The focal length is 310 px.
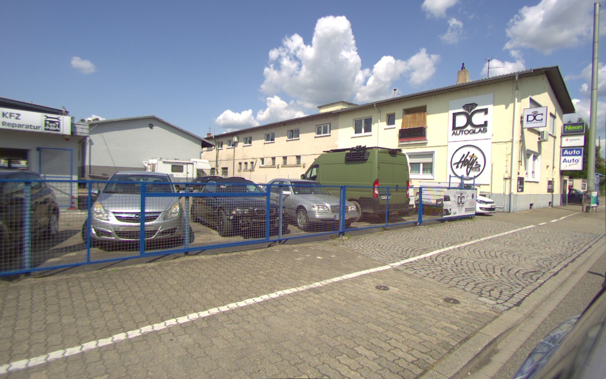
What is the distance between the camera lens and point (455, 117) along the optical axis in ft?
63.4

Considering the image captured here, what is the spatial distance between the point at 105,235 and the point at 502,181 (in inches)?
750

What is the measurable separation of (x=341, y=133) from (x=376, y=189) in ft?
55.3

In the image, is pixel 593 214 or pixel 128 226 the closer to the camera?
pixel 128 226

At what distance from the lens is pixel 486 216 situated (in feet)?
46.6

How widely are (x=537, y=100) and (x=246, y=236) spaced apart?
66.7 ft

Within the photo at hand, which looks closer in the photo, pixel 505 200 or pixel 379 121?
pixel 505 200

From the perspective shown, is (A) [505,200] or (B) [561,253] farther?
(A) [505,200]

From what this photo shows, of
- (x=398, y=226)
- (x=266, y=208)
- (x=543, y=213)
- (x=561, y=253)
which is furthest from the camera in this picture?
(x=543, y=213)

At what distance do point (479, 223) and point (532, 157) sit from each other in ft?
36.6

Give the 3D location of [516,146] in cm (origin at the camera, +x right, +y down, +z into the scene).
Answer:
(1174, -207, 1695)

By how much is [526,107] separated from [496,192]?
4643 millimetres

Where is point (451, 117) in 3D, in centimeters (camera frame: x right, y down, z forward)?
(952, -413, 1961)

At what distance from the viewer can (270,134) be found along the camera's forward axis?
34.8 meters

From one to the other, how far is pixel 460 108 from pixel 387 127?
5.16 meters

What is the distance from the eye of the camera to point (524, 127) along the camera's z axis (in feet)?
56.3

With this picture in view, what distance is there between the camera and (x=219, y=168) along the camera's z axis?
144ft

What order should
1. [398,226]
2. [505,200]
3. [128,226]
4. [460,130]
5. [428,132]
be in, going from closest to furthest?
1. [128,226]
2. [398,226]
3. [505,200]
4. [460,130]
5. [428,132]

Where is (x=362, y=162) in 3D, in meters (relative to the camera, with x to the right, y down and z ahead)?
(2.22, -0.80, 10.87)

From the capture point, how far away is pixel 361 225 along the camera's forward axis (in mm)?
10174

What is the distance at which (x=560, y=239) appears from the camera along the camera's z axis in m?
8.77

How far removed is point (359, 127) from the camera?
25.8 metres

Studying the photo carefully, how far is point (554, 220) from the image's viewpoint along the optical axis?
13.7m
